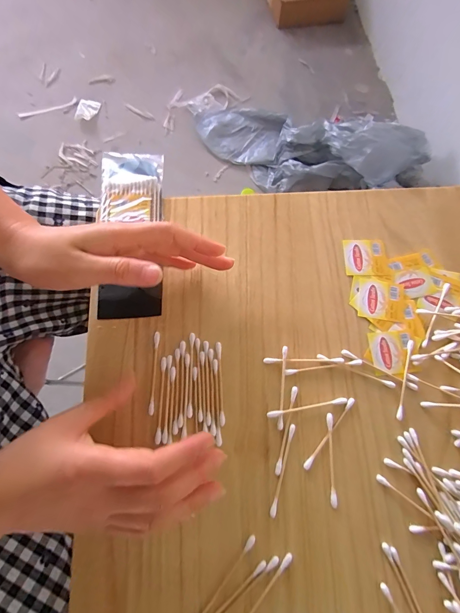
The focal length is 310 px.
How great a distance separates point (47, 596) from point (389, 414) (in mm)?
328

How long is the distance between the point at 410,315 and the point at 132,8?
1.49m

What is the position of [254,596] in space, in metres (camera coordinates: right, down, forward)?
(0.019, 0.218, 0.233)

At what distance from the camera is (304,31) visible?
41.23 inches

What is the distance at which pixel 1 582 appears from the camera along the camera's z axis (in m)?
0.26

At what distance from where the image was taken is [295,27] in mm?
1059

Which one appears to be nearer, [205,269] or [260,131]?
[205,269]

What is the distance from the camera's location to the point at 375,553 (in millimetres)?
238

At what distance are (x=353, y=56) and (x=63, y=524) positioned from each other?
1384 millimetres

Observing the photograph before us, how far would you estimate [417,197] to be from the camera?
321mm

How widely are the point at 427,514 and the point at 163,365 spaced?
24.3 centimetres

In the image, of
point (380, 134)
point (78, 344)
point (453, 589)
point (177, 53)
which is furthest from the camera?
point (177, 53)

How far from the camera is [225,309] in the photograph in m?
0.29

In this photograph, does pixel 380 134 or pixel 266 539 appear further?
pixel 380 134

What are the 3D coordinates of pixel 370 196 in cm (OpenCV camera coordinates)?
(14.9, -11.7, 31.9)

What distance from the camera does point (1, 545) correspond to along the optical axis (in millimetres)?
270

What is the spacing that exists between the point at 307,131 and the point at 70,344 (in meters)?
0.90

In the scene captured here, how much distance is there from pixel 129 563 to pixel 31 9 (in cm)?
169.2

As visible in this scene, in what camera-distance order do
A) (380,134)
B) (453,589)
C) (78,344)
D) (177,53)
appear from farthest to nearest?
1. (177,53)
2. (78,344)
3. (380,134)
4. (453,589)

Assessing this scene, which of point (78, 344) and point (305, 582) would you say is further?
point (78, 344)

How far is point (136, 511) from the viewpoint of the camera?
7.92 inches

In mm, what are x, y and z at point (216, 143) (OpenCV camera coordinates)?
(-41, -507, 947)

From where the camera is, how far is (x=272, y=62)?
1036 mm
